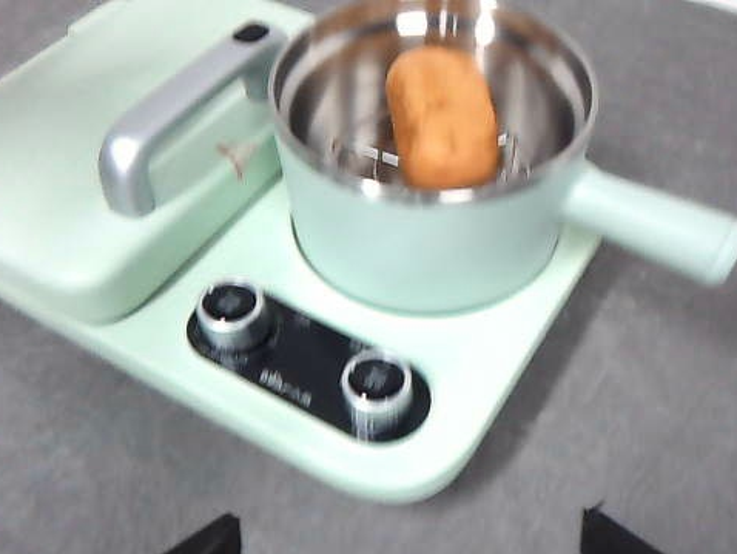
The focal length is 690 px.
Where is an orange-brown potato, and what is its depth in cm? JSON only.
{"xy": [440, 104], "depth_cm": 32.9}
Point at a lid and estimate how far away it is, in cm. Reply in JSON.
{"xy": [5, 204], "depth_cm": 35.5}
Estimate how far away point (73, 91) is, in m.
0.404
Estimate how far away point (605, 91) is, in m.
0.549
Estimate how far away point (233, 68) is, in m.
0.360
